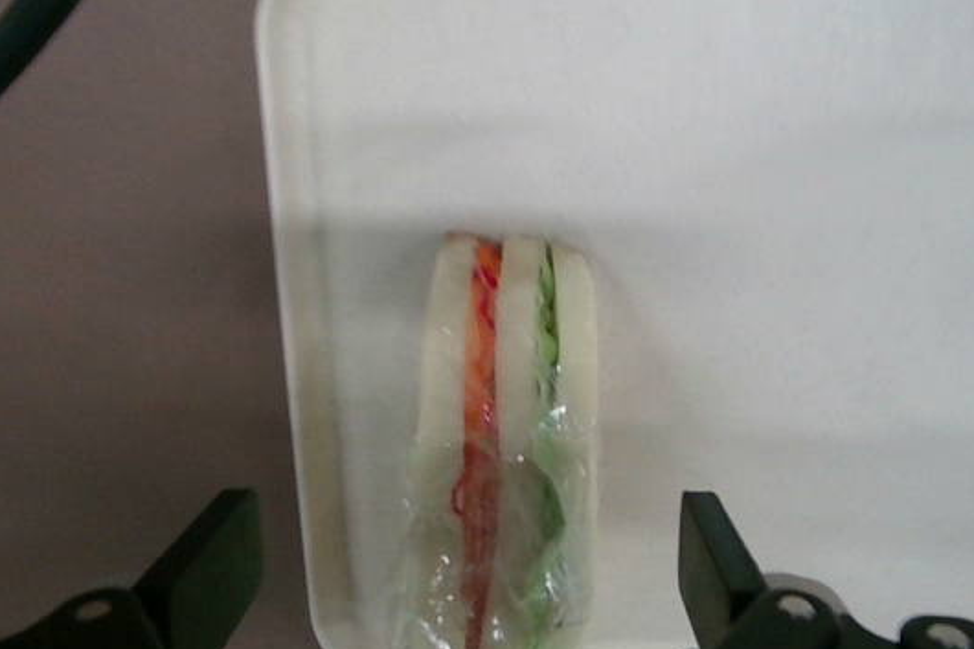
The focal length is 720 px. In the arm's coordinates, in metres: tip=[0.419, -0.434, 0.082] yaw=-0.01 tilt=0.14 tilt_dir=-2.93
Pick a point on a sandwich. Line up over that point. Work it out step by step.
Sandwich: pixel (506, 427)
Going straight down, the gripper lands at: (497, 448)
Error right in the image ≈ 0.002 m
Error up in the image ≈ 0.005 m
Image right, in the arm's axes = (cos(yaw), sin(yaw)) = (cos(-0.01), sin(-0.01)) = (1.000, -0.010)
Image up, in the arm's axes = (-sin(yaw), cos(yaw)) = (0.010, 1.000)
Move = error right × image right + error up × image up = 0.002 × (1.000, -0.010) + 0.005 × (0.010, 1.000) = (0.002, 0.005) m
Target = tip + move = (0.419, -0.434) + (0.002, 0.005) = (0.421, -0.429) m
Length of the move = √(0.002² + 0.005²) = 0.005 m
Already lined up (within 0.02 m)? 0.005 < 0.02, so yes
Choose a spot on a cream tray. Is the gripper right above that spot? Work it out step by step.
Cream tray: pixel (820, 153)
Going straight down, the gripper lands at: (497, 448)
Error right in the image ≈ 0.090 m
Error up in the image ≈ 0.076 m
Image right, in the arm's axes = (cos(yaw), sin(yaw)) = (cos(-0.01), sin(-0.01)) = (1.000, -0.010)
Image up, in the arm's axes = (-sin(yaw), cos(yaw)) = (0.010, 1.000)
Move = error right × image right + error up × image up = 0.090 × (1.000, -0.010) + 0.076 × (0.010, 1.000) = (0.091, 0.075) m
Target = tip + move = (0.419, -0.434) + (0.091, 0.075) = (0.510, -0.359) m
Length of the move = √(0.091² + 0.075²) = 0.118 m
Lined up (within 0.02 m)? 0.118 ≥ 0.02, so no
